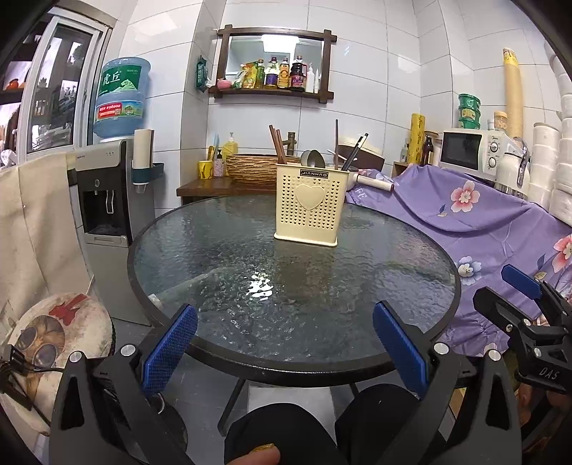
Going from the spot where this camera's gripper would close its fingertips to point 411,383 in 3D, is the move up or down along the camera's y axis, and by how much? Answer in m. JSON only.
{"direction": "down", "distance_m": 0.020}

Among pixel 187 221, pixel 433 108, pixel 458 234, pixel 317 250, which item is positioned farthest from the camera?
pixel 433 108

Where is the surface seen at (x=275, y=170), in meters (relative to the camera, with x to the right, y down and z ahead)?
(-0.048, -0.317, 0.953)

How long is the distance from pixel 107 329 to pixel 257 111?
4.416ft

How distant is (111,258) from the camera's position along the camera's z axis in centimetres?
79.2

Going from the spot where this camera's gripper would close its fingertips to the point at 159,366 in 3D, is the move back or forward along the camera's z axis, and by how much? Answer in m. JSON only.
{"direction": "back", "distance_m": 0.065}

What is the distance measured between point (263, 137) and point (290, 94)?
329mm

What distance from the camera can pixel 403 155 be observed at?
129.4 cm

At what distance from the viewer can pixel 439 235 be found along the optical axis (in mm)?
736

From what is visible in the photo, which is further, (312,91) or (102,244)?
(312,91)

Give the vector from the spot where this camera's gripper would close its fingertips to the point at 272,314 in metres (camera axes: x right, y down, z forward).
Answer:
(-0.015, 0.055, 0.126)

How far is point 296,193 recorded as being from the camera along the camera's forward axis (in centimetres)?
41.5

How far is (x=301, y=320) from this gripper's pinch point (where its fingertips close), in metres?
0.14

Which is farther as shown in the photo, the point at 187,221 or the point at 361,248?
the point at 187,221

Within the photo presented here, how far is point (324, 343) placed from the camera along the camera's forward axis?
21.9cm

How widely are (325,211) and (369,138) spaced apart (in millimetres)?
1178

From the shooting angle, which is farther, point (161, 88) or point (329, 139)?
point (329, 139)

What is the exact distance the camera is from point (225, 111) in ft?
3.88

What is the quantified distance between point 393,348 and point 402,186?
1.10 metres

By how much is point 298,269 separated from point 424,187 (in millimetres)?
979

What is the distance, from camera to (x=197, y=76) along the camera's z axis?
842 millimetres

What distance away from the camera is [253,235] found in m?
0.47

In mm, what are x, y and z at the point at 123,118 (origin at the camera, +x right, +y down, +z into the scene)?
(-697, -524, 638)

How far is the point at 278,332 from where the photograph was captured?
0.23 m

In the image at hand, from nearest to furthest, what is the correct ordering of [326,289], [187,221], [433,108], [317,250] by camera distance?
[326,289], [317,250], [187,221], [433,108]

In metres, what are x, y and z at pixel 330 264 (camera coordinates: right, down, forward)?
(0.080, 0.042, 0.383)

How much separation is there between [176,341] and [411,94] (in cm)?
181.4
